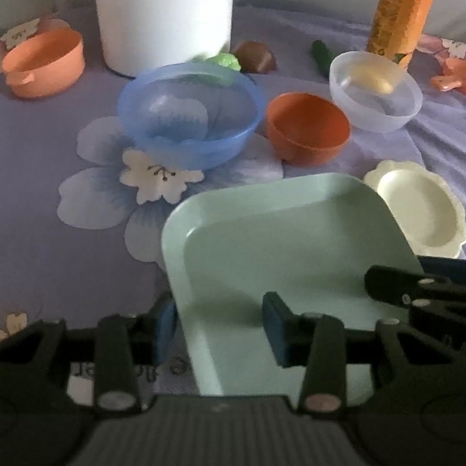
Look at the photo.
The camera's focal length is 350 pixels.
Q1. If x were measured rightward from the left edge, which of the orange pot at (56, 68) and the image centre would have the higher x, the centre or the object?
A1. the centre

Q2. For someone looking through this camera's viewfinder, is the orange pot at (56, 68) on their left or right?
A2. left

